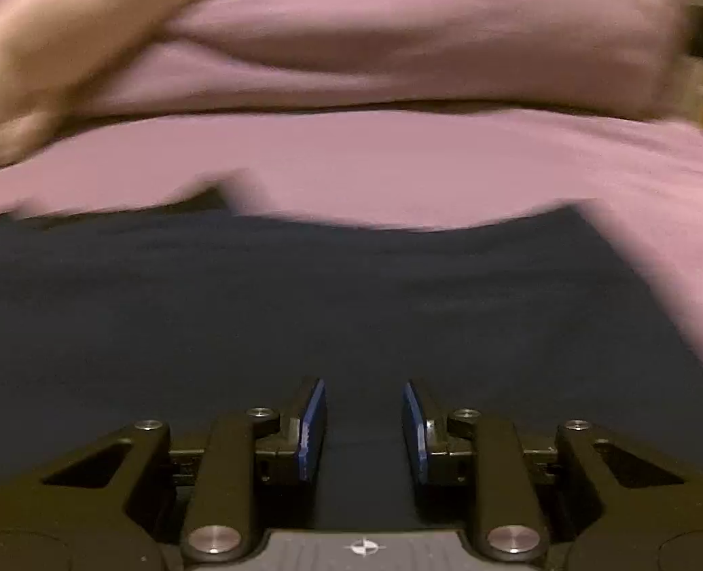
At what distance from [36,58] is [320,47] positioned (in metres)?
0.32

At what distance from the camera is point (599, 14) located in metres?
0.41

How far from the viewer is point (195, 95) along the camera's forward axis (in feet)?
1.63

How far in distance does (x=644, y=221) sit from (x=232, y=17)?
1.463 ft

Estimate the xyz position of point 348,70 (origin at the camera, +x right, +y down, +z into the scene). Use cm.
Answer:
(-0.4, -21.3, 47.0)

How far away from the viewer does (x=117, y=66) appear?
1.660 feet

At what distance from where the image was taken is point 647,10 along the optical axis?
408 millimetres

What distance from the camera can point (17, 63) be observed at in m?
0.44

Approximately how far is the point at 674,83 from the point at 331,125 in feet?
1.40

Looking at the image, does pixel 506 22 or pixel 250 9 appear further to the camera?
pixel 250 9

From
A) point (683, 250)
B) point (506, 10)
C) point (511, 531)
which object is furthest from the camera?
point (506, 10)

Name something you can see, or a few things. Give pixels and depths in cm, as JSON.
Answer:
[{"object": "purple pillow", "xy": [426, 14], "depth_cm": 43.4}]

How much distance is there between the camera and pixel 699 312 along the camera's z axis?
0.23 m

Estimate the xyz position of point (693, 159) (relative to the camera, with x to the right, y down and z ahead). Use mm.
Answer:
(329, -120, 397)

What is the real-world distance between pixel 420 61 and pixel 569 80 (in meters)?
0.15

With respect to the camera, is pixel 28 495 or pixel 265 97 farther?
pixel 265 97

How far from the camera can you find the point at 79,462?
0.07m

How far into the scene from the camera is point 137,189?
1.228 ft
